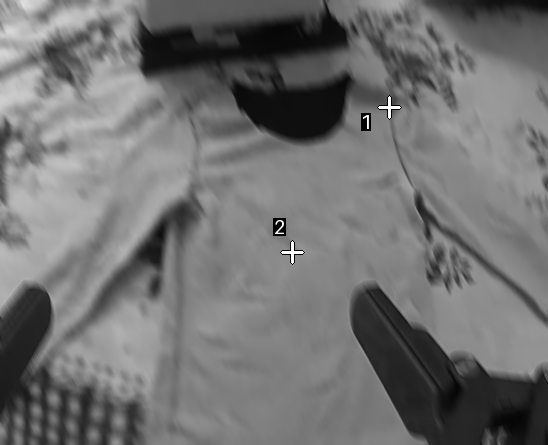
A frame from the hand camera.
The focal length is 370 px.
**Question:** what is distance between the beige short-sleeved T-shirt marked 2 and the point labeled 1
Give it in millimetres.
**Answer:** 205

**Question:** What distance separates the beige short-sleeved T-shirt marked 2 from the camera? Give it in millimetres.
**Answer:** 358

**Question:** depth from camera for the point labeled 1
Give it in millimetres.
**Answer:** 400

